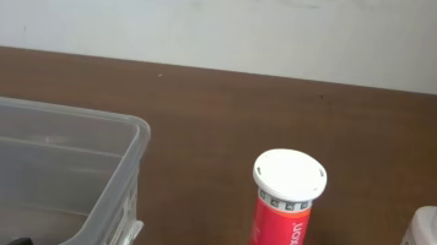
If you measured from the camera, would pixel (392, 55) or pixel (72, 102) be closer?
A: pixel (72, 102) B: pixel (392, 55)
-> A
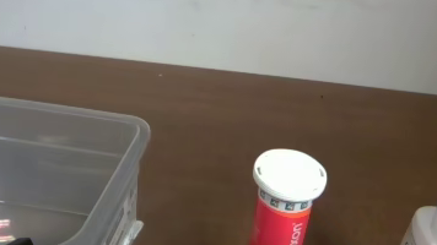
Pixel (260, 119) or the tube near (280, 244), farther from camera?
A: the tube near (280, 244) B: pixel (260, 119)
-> B
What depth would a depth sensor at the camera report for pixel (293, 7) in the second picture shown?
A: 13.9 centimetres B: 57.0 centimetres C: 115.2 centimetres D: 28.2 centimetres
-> B
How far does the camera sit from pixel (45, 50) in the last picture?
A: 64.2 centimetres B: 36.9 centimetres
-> A
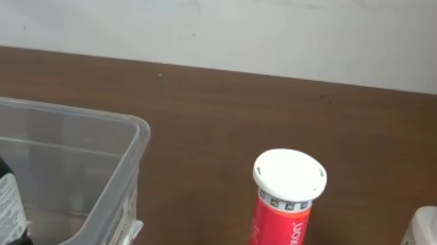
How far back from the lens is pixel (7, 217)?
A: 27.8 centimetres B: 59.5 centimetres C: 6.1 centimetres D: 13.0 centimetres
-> A
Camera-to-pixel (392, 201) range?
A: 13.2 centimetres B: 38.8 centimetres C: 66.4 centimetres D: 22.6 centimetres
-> B
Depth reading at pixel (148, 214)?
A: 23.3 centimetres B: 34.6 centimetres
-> B
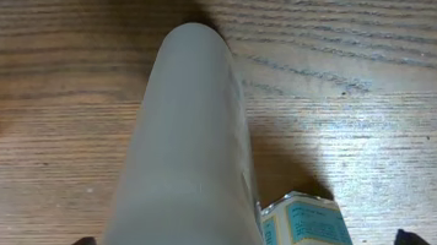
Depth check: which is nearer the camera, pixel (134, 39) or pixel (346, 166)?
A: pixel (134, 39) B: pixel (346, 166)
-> A
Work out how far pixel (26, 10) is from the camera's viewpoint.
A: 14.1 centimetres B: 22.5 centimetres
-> A
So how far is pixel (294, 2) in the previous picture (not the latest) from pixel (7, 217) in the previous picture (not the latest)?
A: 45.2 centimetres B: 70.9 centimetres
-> A
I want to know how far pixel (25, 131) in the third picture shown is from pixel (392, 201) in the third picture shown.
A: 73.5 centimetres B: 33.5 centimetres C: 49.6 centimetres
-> B
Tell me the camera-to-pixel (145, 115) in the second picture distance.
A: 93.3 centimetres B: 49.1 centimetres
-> B
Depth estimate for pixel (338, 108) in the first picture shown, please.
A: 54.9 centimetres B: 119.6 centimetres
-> A
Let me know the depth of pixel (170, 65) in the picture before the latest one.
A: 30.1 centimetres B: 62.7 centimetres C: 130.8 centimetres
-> B
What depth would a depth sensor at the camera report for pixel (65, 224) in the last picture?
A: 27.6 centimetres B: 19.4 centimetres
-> B
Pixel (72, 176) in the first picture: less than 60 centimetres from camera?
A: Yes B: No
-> A
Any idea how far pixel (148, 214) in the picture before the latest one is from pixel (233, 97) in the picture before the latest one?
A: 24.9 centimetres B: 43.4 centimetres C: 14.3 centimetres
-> A
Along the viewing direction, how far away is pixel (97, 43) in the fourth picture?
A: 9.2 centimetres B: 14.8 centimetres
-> B
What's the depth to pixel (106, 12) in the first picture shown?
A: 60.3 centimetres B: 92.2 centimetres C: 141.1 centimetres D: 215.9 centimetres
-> A
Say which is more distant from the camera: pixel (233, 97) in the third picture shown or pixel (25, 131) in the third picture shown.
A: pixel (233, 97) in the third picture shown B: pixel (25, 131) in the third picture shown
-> A
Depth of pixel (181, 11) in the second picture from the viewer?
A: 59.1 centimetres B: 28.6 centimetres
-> A
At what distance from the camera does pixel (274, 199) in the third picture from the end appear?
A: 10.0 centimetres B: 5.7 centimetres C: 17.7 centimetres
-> C
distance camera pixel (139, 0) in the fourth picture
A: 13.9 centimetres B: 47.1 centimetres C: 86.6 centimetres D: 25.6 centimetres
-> A
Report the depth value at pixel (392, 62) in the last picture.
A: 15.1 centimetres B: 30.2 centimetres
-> A
